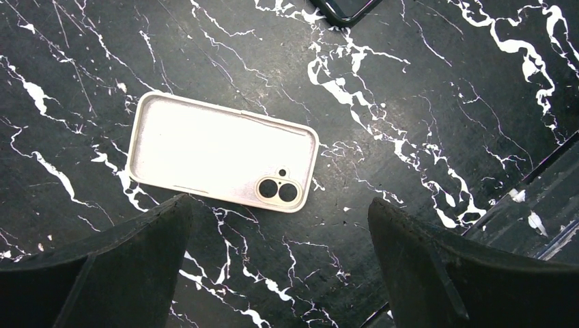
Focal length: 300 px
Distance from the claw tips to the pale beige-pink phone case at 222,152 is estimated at 4.7 inches.
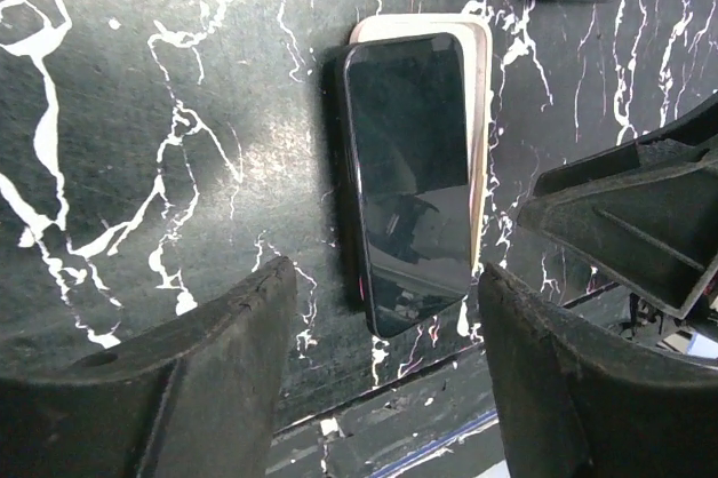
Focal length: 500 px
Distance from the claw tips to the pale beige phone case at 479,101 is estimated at 5.9 inches.
